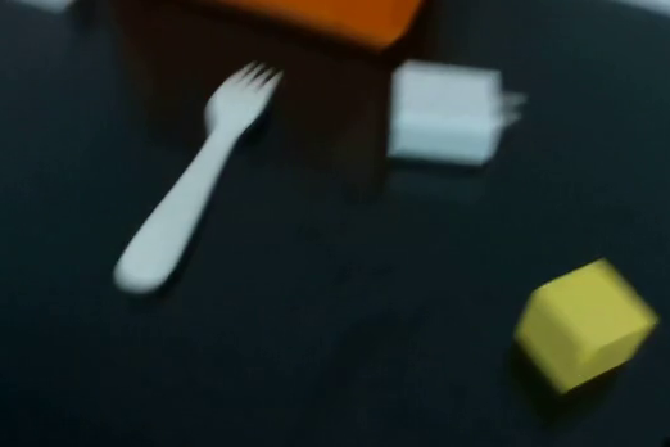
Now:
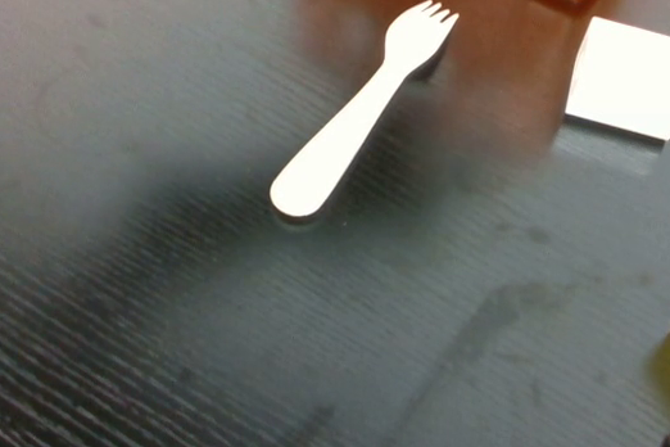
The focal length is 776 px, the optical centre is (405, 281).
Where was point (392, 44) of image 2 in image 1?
[220, 108]
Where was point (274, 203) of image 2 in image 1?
[119, 286]
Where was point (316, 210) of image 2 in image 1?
[167, 281]
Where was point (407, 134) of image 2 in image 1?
[246, 196]
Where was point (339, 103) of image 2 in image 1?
[175, 176]
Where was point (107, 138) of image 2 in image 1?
out of view
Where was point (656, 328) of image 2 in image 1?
[500, 335]
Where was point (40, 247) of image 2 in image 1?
out of view
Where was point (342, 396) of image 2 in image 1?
out of view
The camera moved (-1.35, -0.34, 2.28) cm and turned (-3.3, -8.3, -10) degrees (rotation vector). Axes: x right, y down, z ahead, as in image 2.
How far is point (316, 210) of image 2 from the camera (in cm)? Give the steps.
Same point in image 1: (167, 281)
Lens distortion: small
Without the rotation = (167, 281) rotated by (3.3, 8.3, 10) degrees = (292, 207)
Disparity in x = 292 - 316 = -24 px
Pixels from centre = 292 - 405 = -113 px
Depth = (focal length × move right - pixels from centre × move ahead) / disparity = (776 × (-1.35) - (-113) × 2.28) / (-24) = (-1047.6 - (-257.64)) / (-24) = -789.96 / (-24) = 32.9 cm
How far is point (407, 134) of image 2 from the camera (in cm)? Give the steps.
Same point in image 1: (246, 196)
Lens distortion: small
Without the rotation = (246, 196) rotated by (3.3, 8.3, 10) degrees = (380, 136)
Disparity in x = 380 - 407 = -27 px
Pixels from centre = 380 - 405 = -25 px
Depth = (focal length × move right - pixels from centre × move ahead) / disparity = (776 × (-1.35) - (-25) × 2.28) / (-27) = (-1047.6 - (-57)) / (-27) = -990.6 / (-27) = 36.7 cm
